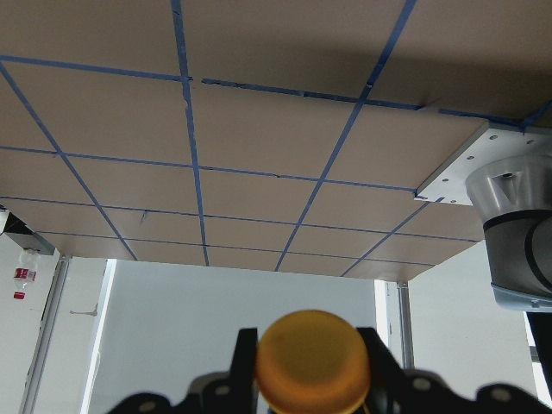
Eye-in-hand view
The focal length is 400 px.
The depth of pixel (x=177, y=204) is 909 millimetres.
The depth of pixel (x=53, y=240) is 1191 millimetres.
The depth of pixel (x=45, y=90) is 559 millimetres.
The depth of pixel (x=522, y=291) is 592 millimetres.
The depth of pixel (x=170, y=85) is 541 millimetres.
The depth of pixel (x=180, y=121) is 613 millimetres.
